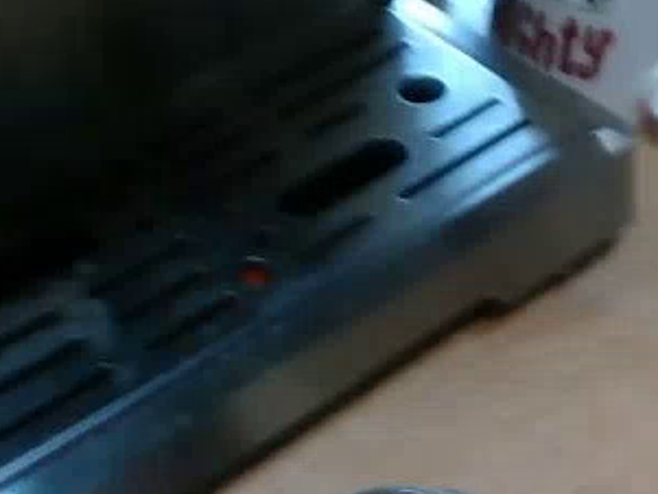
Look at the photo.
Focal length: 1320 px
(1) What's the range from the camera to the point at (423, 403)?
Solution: I'd estimate 47.1 centimeters.
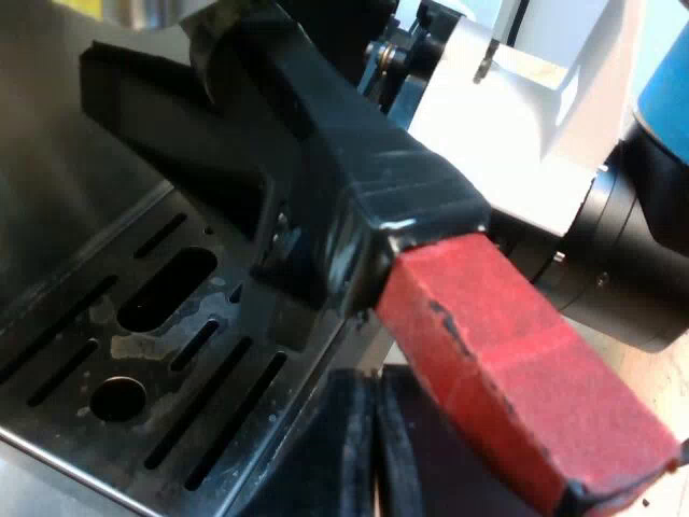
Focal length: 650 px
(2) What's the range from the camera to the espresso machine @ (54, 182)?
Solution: I'd estimate 24.5 centimeters.
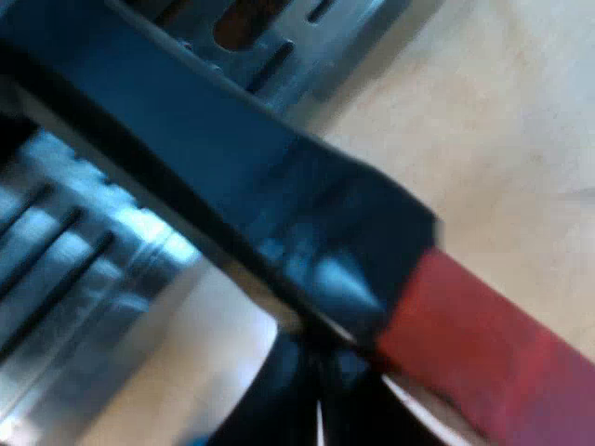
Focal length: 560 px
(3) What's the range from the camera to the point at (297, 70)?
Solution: I'd estimate 25.1 centimeters.
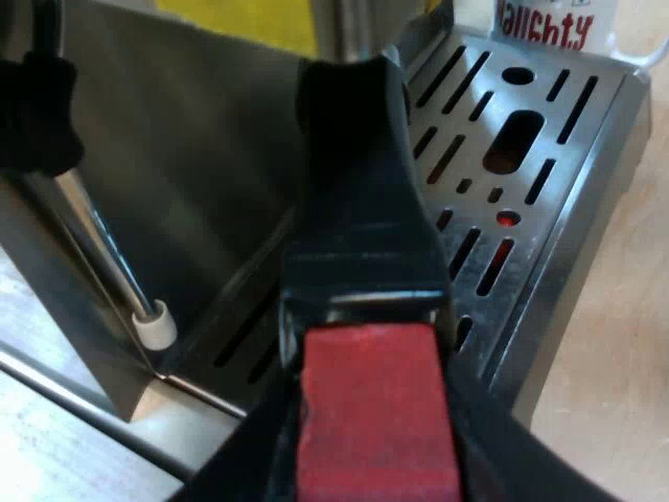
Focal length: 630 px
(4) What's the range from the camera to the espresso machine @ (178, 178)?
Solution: I'd estimate 22.3 centimeters.
